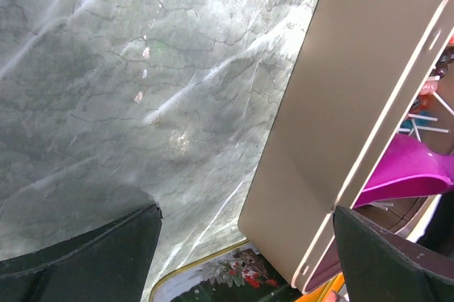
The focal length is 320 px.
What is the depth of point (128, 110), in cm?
11.3
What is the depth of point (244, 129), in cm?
16.0
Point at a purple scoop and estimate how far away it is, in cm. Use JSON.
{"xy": [409, 171], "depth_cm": 18.8}
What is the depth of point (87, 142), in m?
0.110
